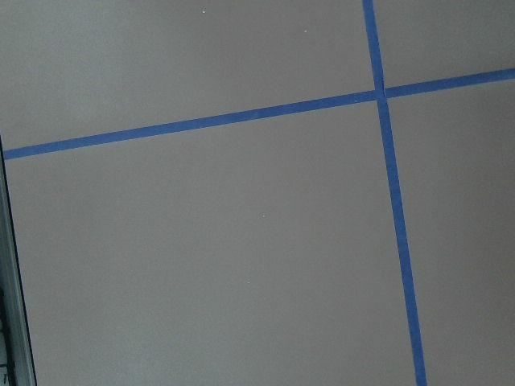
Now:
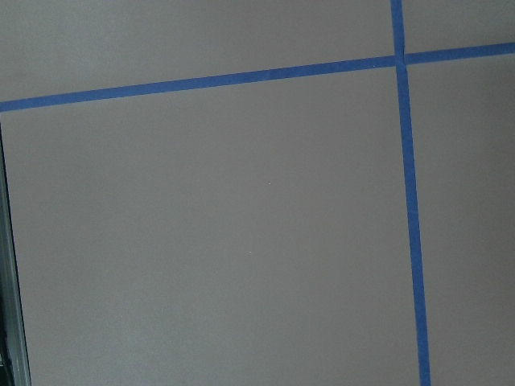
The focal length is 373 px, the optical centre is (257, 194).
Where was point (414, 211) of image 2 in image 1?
[403, 236]
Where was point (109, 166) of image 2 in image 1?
[111, 207]
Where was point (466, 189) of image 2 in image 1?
[451, 212]
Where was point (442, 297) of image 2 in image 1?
[436, 318]
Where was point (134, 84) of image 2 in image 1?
[131, 128]
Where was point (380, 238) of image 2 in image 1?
[372, 263]
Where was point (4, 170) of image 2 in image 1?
[10, 215]
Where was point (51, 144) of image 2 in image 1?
[54, 188]
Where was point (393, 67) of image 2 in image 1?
[374, 101]
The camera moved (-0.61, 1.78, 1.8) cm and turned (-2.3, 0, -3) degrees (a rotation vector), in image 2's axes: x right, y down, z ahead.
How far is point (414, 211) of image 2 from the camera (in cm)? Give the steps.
Same point in image 1: (403, 236)
Lens distortion: small
With the camera's turn undone = (403, 236) rotated by (2.3, 0, 3) degrees = (400, 228)
Shift in y = 228 - 211 = 17 px
Pixels from centre = 228 - 194 = 34 px
Depth = (focal length * move down - pixels from centre * move ahead) / shift = (373 * 1.78 - 34 * 1.8) / 17 = (663.94 - 61.2) / 17 = 602.74 / 17 = 35.5 cm
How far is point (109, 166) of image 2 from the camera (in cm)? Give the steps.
Same point in image 1: (111, 207)
Lens distortion: small
With the camera's turn undone = (111, 207) rotated by (2.3, 0, 3) degrees = (111, 184)
Shift in y = 184 - 166 = 18 px
Pixels from centre = 184 - 194 = -10 px
Depth = (focal length * move down - pixels from centre * move ahead) / shift = (373 * 1.78 - (-10) * 1.8) / 18 = (663.94 - (-18)) / 18 = 681.94 / 18 = 37.9 cm
